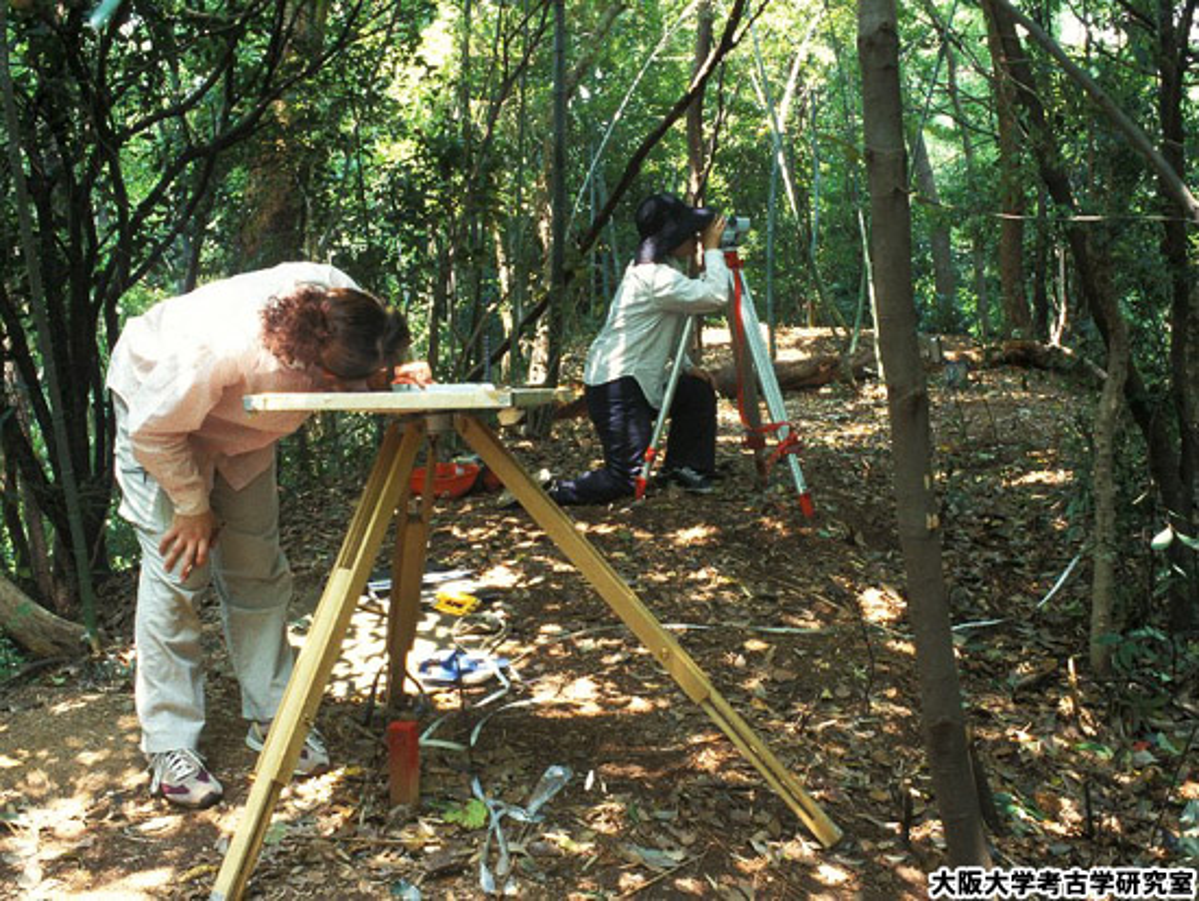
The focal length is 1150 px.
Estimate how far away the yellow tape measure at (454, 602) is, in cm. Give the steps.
Edges: (432, 603), (480, 606)
Physical size ≈ 17.9 cm
Size in pixels = sqrt((480 - 432)^2 + (606 - 603)^2) = 48 px
Distance = focal length * physical size / size in pixels = 1150 * 17.9 / 48 = 428.9 cm
